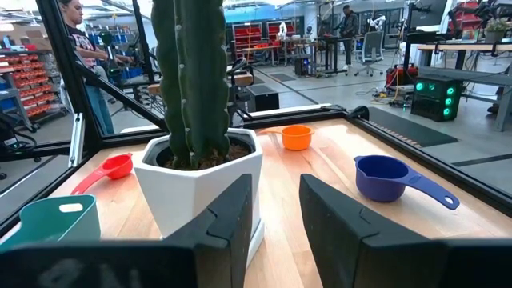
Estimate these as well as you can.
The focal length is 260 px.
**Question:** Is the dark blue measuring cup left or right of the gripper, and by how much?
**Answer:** Probably 17.2 cm right.

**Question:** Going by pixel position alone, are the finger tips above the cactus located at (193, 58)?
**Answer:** No.

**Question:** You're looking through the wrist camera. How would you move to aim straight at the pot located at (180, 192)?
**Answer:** Adjust 8.0 cm left and 7.0 cm down.

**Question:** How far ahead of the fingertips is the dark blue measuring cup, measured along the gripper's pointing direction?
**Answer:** I'd say 23.2 cm.

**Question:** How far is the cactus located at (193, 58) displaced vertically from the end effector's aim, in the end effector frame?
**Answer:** Go 4.5 cm up.

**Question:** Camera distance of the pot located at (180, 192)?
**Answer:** 23.8 cm, roughly.

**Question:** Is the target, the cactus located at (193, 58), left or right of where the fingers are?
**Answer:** Going by the photo, left.

